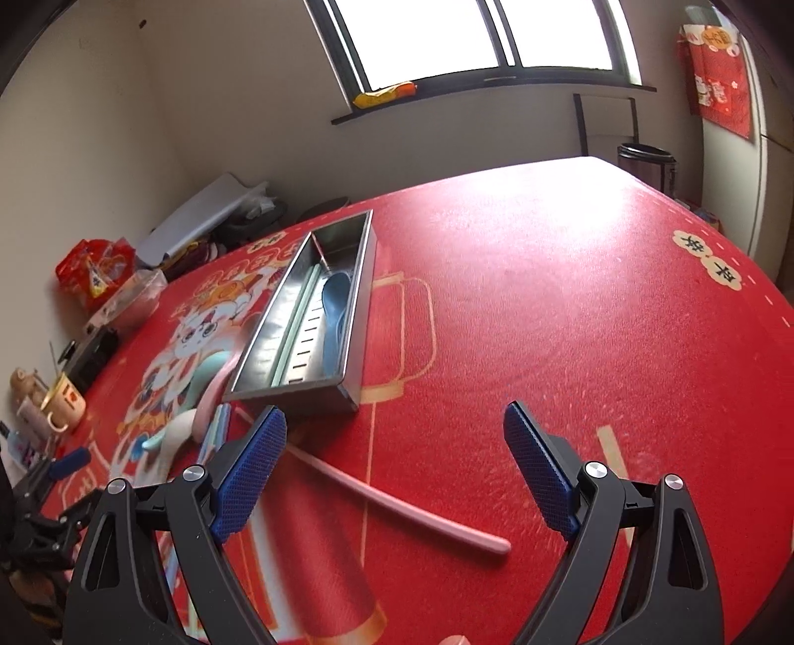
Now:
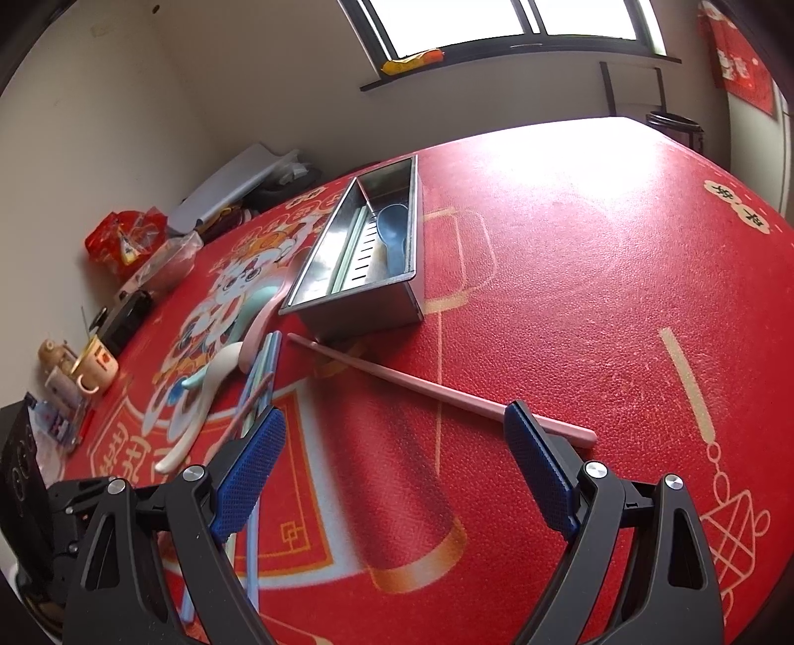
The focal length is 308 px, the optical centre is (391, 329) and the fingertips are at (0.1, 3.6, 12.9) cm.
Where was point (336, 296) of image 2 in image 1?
[273, 391]
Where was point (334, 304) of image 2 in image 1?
[271, 397]
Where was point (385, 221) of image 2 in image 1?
[329, 295]
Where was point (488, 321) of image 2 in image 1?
[419, 417]
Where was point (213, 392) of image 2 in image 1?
[170, 459]
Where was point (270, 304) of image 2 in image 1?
[222, 373]
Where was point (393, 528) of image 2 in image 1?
[324, 605]
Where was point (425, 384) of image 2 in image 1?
[353, 482]
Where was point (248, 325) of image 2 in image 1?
[202, 392]
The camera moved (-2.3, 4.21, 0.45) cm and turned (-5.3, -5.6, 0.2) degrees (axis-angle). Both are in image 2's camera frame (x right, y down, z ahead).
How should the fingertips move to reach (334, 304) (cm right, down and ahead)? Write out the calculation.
Match in image 1: (271, 397)
Lens distortion: too large to triangulate
Depth ~ 19.2 cm
Right of the camera = (x - centre x) * depth / focal length = (334 - 391) * 19.2 / 308 = -3.6 cm
Down from the camera = (y - centre y) * depth / focal length = (304 - 329) * 19.2 / 308 = -1.6 cm
From the fingertips = (right, down, depth) - fingertips = (-3.6, -1.6, 19.2) - (0.1, 3.6, 12.9) = (-3.7, -5.2, 6.3) cm
Would closing now pinch that exact spot? no
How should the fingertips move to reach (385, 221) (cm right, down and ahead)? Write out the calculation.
Match in image 1: (329, 295)
Lens distortion: too large to triangulate
Depth ~ 29.1 cm
Right of the camera ~ -0.6 cm
Down from the camera ~ -10.8 cm
From the fingertips = (right, down, depth) - fingertips = (-0.6, -10.8, 29.1) - (0.1, 3.6, 12.9) = (-0.7, -14.4, 16.2) cm
Would closing now pinch that exact spot? no
